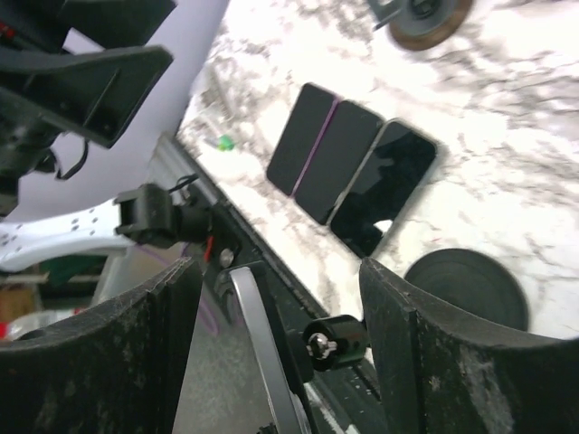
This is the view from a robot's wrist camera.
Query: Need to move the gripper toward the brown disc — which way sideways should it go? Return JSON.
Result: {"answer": "right"}
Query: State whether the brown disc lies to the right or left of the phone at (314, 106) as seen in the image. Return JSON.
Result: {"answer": "right"}
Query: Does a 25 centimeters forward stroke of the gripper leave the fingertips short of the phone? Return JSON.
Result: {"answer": true}
